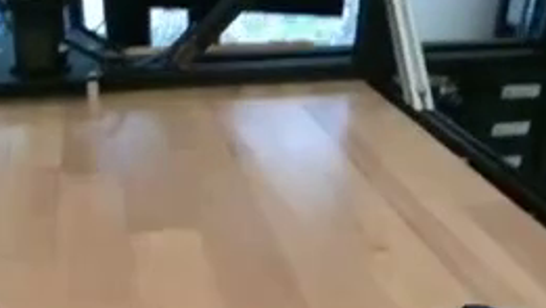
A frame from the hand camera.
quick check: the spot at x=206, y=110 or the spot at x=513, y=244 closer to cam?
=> the spot at x=513, y=244
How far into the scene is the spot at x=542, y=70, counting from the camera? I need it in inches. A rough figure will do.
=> 32 inches
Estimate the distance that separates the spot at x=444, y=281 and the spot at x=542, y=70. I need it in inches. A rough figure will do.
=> 19 inches
